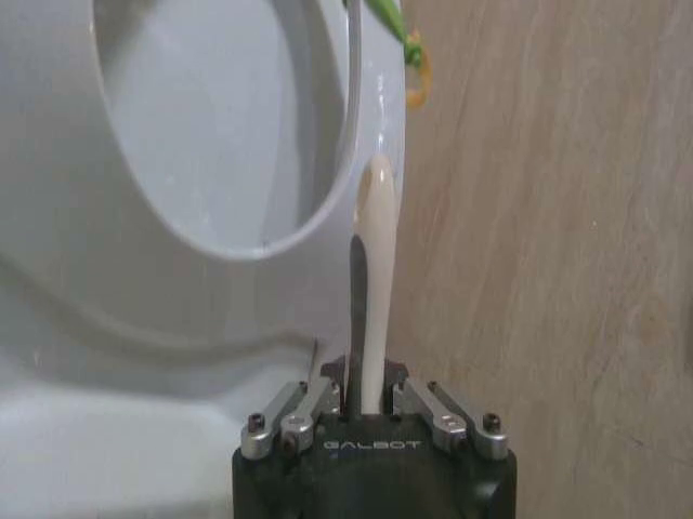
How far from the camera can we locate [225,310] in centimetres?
29.1

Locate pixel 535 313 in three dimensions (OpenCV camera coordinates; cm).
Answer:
(29.6, 5.9, 56.6)

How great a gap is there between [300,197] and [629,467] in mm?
496

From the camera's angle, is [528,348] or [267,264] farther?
[528,348]

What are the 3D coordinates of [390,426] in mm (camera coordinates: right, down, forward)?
(15, 45, 131)

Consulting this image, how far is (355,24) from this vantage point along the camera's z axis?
35.1 cm

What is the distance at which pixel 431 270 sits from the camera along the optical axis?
0.70m

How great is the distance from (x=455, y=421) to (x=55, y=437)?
0.26 metres

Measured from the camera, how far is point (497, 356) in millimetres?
589

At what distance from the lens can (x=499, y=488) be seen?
0.11 meters

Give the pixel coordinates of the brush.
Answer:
(371, 271)

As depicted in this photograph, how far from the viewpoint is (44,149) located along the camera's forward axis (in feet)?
0.62

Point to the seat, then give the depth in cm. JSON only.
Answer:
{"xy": [195, 130], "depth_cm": 32.0}

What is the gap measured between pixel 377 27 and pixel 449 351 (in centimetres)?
44.0

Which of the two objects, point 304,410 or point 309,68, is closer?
point 304,410

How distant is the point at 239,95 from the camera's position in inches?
13.90

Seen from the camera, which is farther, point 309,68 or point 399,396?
point 309,68

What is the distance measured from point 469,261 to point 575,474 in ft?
0.96

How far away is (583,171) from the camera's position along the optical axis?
0.57 metres
